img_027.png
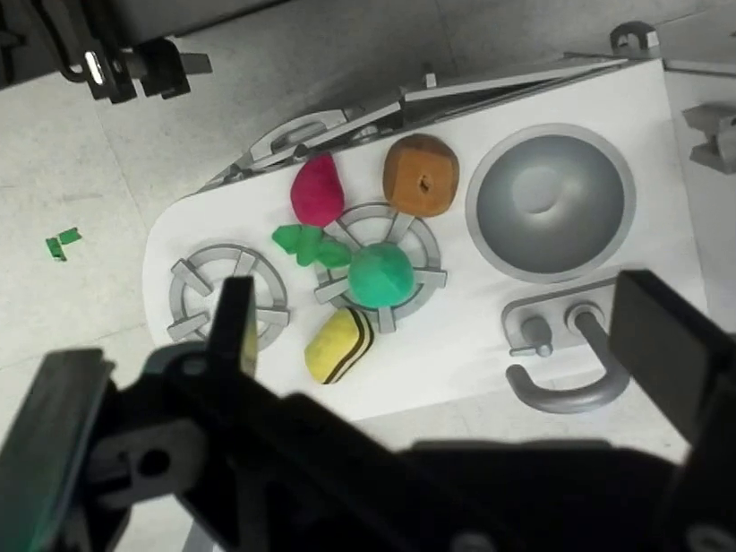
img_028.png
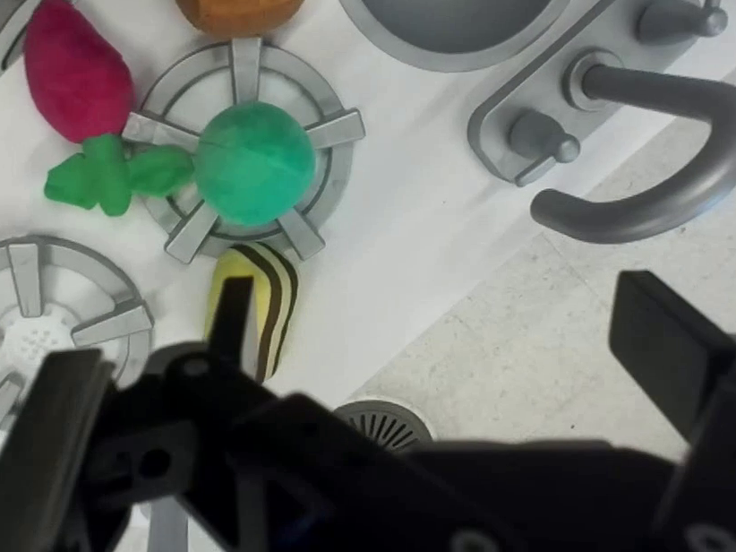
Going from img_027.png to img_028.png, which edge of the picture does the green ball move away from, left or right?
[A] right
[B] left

[A]

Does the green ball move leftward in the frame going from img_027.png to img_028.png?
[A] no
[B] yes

[B]

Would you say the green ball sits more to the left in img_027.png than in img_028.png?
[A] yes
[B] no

[B]

